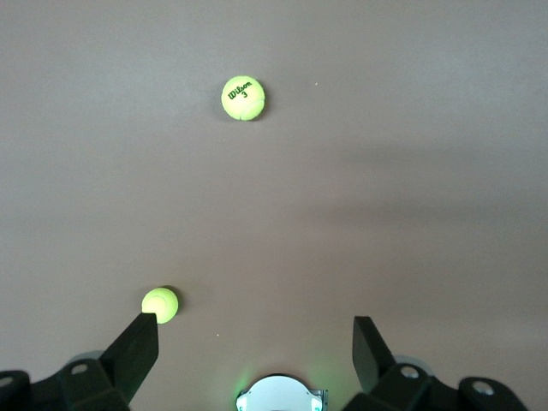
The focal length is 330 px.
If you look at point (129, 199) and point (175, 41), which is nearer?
point (175, 41)

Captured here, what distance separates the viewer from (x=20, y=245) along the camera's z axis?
2.173 ft

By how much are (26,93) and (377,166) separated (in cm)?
63.5

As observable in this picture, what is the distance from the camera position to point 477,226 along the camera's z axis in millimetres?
620

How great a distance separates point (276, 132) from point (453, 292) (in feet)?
1.549

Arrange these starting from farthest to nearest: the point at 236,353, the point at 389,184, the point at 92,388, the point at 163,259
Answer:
1. the point at 236,353
2. the point at 163,259
3. the point at 389,184
4. the point at 92,388

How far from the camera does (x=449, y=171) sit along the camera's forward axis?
0.593 meters

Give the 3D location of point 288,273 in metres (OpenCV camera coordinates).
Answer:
(0.024, 0.128, 0.660)

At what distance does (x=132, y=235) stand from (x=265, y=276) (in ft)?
0.901

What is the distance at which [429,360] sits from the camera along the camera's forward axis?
0.706 m

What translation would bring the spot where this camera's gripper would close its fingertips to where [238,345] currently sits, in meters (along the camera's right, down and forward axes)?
(-0.072, 0.231, 0.548)

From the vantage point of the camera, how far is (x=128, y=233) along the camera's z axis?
25.50 inches

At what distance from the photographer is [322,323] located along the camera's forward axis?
689 millimetres

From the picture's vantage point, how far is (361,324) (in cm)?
14.6

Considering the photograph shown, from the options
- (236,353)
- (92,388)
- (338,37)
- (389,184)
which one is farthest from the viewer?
(236,353)

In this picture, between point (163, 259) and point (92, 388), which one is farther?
point (163, 259)

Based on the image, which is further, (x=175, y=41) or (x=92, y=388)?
(x=175, y=41)

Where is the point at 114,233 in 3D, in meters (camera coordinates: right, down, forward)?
(-0.319, 0.047, 0.649)

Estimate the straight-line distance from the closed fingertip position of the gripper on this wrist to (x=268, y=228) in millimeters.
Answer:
472

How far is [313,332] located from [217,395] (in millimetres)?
276

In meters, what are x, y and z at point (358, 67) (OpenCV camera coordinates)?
(0.136, -0.236, 0.550)

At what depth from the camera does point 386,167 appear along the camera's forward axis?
0.595 metres

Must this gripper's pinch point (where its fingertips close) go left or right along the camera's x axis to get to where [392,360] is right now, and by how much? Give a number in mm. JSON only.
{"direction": "right", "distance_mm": 51}

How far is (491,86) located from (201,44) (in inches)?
19.24

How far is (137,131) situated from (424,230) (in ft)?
1.836

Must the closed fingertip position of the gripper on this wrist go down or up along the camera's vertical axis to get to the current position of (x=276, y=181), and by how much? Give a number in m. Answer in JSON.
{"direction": "up", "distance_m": 0.112}

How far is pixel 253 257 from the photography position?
653 mm
